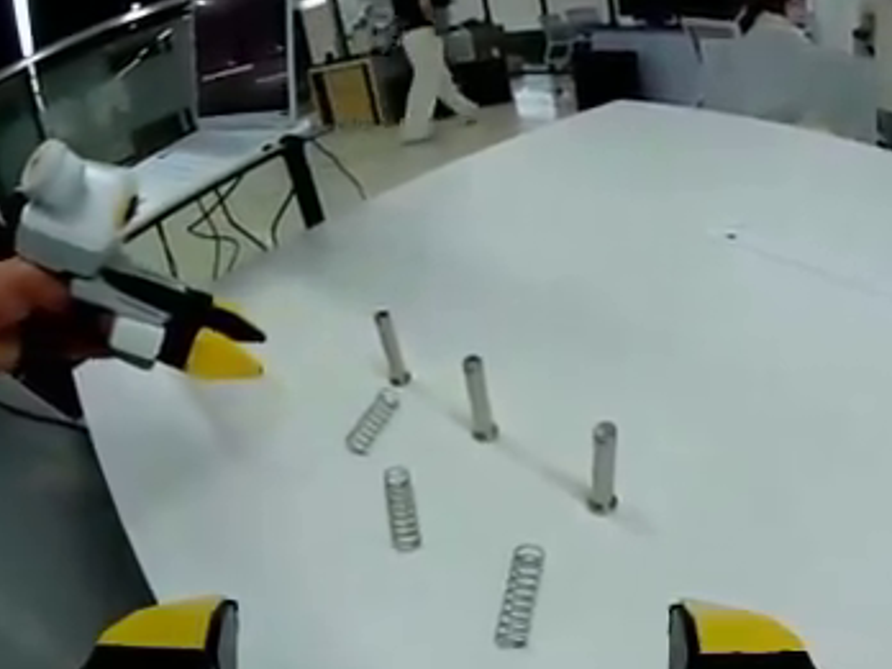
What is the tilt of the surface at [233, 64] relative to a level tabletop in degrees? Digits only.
78

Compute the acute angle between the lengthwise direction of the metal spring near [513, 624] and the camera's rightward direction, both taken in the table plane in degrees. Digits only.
74

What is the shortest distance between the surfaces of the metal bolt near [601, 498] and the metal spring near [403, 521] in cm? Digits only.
9.4

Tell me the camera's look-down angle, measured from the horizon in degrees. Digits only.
33

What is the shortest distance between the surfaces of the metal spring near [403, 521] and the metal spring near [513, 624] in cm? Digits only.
5.4

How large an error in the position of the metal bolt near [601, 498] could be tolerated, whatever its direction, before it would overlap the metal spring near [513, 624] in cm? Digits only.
3.7

